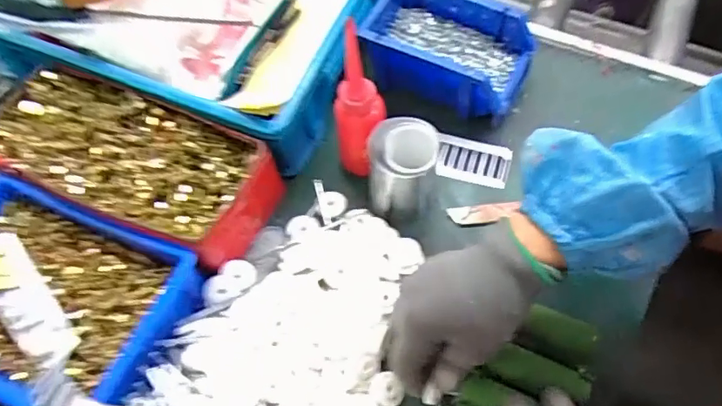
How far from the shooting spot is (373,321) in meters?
0.432

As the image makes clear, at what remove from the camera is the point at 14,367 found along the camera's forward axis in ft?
1.367

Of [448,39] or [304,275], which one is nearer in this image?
[304,275]

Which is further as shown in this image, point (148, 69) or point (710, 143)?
point (148, 69)

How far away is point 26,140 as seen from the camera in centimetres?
49.6

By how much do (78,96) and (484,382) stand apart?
1.436ft

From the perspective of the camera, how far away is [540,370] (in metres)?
0.386

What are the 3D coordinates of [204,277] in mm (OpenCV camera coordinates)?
(-128, 63, 457)

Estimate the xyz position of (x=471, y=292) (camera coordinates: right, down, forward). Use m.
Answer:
(0.070, 0.056, 0.326)

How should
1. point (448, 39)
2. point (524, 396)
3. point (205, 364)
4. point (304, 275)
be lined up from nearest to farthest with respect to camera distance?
point (524, 396) → point (205, 364) → point (304, 275) → point (448, 39)

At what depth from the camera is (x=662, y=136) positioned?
0.313 metres

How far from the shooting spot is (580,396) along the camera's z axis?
36.6 centimetres

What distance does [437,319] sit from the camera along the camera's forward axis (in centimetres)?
33.2

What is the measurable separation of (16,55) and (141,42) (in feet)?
0.507

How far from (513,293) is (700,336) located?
1237mm

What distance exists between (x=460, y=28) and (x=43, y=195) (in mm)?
418

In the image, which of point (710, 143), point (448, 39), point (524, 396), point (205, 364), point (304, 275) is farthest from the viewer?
point (448, 39)

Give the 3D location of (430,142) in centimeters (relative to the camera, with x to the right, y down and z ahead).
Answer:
(6.1, -5.1, 45.2)

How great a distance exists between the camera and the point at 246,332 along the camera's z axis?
42.9 centimetres

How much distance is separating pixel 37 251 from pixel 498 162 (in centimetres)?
41.2

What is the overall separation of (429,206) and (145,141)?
262mm

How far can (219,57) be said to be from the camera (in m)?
0.520

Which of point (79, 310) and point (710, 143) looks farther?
point (79, 310)
